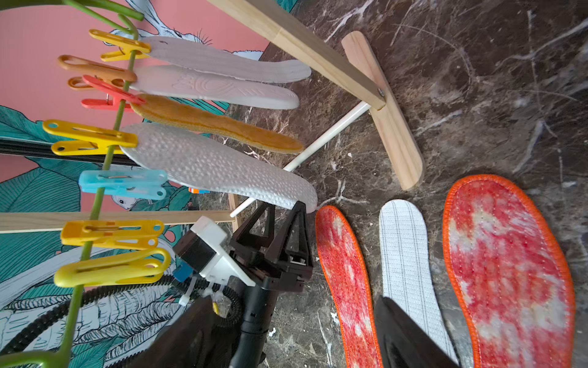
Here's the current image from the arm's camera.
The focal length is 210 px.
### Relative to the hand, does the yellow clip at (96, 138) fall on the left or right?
Left, no doubt.

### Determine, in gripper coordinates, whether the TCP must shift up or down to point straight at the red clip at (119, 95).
Move the gripper up.

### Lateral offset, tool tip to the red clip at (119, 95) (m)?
0.168m to the left, approximately.

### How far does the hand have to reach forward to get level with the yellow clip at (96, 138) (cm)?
10.4cm or so.

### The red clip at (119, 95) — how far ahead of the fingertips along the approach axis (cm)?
Roughly 15.2cm ahead of the tips.

